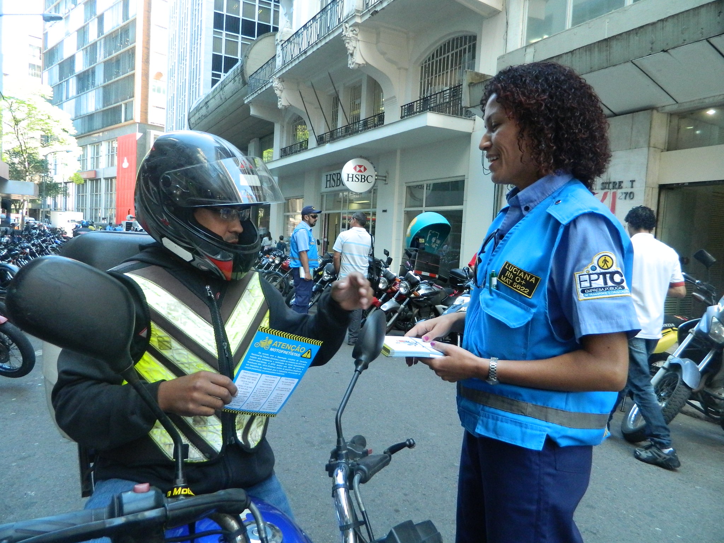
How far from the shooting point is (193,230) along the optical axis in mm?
1435

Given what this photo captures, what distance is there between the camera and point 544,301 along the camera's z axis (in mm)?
1305

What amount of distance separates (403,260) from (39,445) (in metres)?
6.82

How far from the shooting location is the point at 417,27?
465 inches

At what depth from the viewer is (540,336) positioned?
1.33m

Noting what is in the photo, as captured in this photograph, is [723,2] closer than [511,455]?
No

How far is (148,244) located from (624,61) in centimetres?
695

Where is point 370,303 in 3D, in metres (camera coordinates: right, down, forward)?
(0.02, 0.09, 1.48)

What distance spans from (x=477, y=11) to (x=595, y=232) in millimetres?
9912

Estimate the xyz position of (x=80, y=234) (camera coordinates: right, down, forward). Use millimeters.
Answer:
(-920, -120, 1737)

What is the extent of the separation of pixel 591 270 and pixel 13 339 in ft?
17.9

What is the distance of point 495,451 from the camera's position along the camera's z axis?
142 centimetres

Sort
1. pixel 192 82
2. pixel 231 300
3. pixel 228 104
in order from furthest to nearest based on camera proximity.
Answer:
pixel 192 82 → pixel 228 104 → pixel 231 300

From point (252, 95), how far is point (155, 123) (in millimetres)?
42015

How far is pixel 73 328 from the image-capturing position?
77cm

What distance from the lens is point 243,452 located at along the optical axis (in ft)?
4.65

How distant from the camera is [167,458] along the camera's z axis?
1289 mm

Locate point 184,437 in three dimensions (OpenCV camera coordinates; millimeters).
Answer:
(-433, 404, 1292)

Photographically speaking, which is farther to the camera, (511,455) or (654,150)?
(654,150)

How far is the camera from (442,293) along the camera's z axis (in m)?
7.47

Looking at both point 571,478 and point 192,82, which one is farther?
point 192,82

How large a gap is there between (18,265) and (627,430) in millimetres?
10948

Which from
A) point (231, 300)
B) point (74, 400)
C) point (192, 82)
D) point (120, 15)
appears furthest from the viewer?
point (120, 15)
